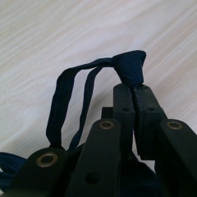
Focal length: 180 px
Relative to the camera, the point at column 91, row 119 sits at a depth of 156mm.
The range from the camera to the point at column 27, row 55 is 174mm.
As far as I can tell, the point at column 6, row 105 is 168mm from the camera.
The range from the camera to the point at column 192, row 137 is 65mm.
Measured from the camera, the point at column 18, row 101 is 167mm away.
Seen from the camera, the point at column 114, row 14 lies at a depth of 171mm.
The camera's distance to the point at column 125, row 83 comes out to 122mm.
